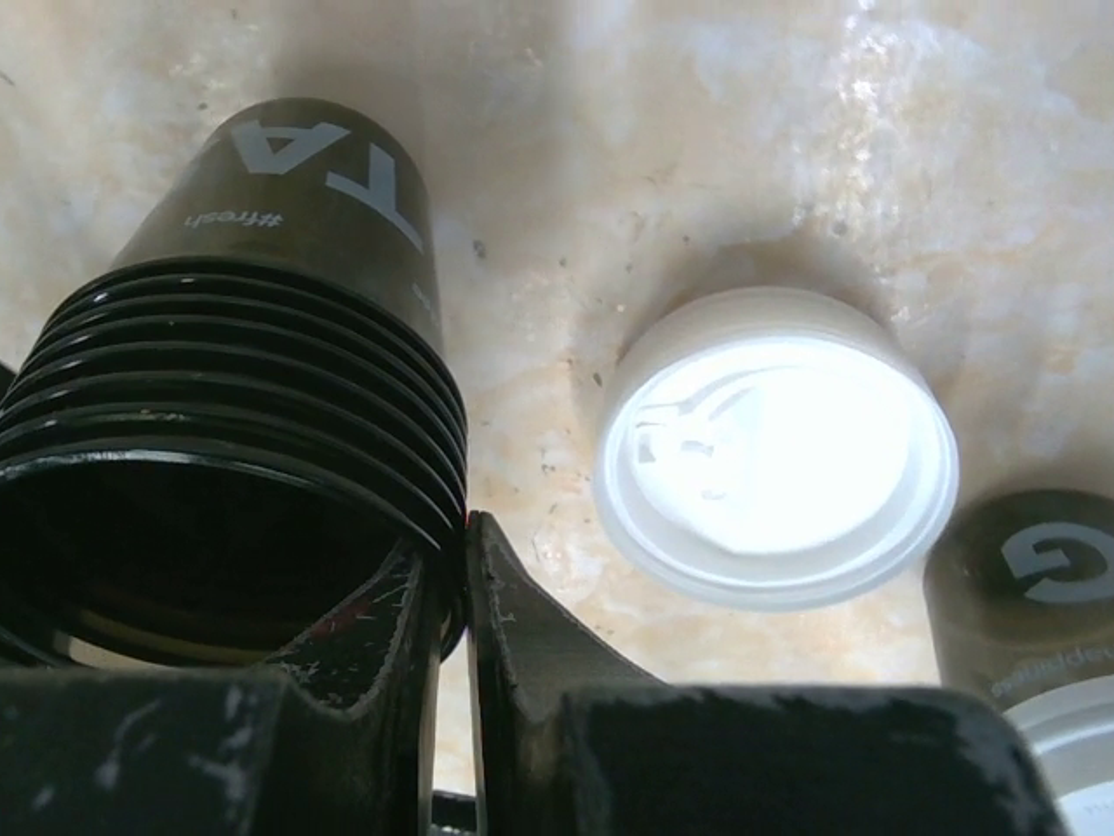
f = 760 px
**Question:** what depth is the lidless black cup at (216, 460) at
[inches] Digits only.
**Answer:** 4.3

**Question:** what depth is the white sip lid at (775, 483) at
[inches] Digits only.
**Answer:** 8.4

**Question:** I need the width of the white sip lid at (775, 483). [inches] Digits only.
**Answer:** 3.5

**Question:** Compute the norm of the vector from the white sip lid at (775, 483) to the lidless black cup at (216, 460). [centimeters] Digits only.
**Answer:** 16.2

